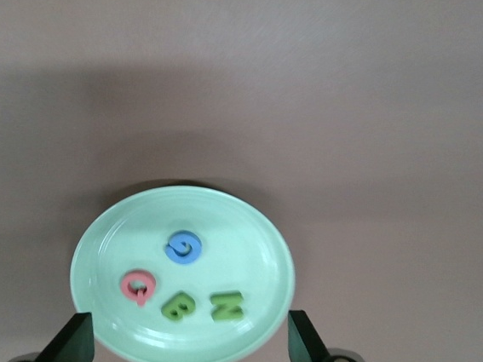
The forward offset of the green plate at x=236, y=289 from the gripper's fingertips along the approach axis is 15.5cm.
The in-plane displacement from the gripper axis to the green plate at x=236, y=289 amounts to 3.6cm to the right and 5.0cm down.
